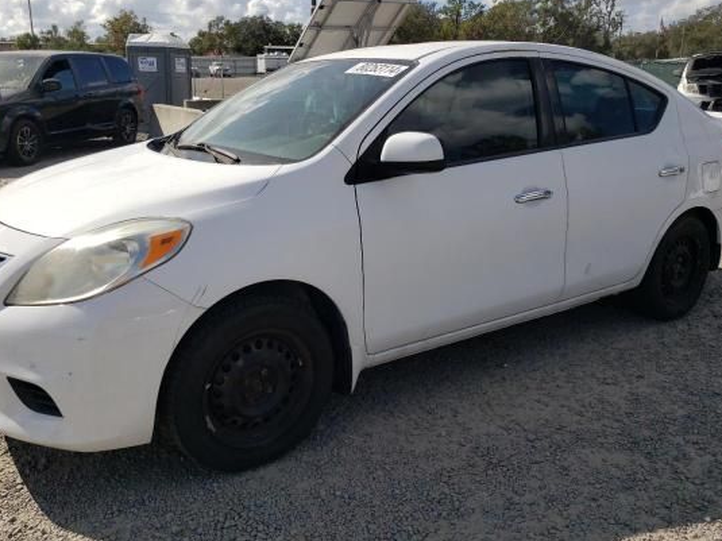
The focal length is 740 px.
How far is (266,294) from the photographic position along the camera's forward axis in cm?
290

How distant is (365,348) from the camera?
3.23 meters

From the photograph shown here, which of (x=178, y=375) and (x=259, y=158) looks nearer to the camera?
(x=178, y=375)

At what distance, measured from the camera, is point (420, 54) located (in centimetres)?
359

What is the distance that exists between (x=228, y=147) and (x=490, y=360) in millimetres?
1878

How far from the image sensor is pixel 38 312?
255 cm

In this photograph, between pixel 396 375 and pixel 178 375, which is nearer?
pixel 178 375

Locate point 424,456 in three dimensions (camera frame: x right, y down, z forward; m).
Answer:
(0.27, 0.80, 3.19)

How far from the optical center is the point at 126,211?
278 centimetres

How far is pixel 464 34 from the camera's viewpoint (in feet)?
135

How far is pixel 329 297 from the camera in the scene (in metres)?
3.05

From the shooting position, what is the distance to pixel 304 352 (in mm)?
3042

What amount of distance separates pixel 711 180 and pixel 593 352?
135cm

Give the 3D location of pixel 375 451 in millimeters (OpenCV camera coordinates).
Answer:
(64, 787, 3235)

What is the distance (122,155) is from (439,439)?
2.09 m

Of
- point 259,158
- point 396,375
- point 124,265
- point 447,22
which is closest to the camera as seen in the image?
point 124,265

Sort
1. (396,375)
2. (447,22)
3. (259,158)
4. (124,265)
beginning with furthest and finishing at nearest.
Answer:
(447,22)
(396,375)
(259,158)
(124,265)

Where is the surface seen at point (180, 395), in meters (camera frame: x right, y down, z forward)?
(-0.67, 0.46, 2.74)

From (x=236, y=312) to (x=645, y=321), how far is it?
3016mm

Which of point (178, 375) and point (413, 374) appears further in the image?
point (413, 374)

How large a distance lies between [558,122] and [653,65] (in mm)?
25166

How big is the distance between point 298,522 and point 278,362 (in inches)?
24.4

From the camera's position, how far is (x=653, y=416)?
3570 mm
